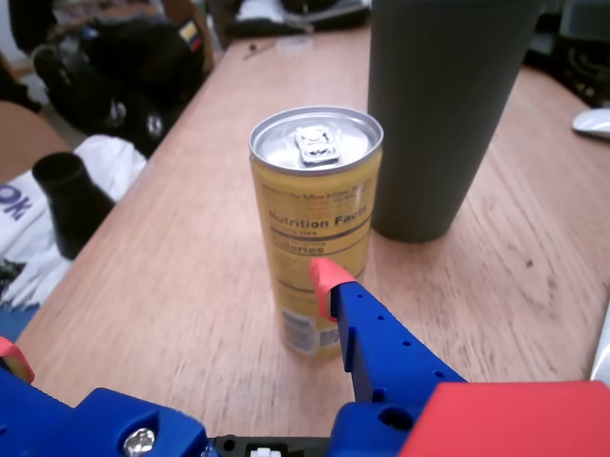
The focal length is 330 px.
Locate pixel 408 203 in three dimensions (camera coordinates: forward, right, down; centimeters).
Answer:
(25.1, 9.9, -3.6)

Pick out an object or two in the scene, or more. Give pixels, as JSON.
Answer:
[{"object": "can", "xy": [315, 201]}]

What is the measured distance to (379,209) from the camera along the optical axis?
0.886 ft

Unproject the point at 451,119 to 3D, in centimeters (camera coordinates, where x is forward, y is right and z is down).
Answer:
(20.1, 10.5, -7.9)

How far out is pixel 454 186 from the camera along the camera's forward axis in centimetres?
24.0

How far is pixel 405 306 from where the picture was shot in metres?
0.240

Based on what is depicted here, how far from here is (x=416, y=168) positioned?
22.9 cm

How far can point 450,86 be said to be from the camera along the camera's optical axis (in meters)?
0.188

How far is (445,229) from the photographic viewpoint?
0.908ft

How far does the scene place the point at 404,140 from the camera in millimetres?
220

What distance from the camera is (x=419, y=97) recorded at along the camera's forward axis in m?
0.198
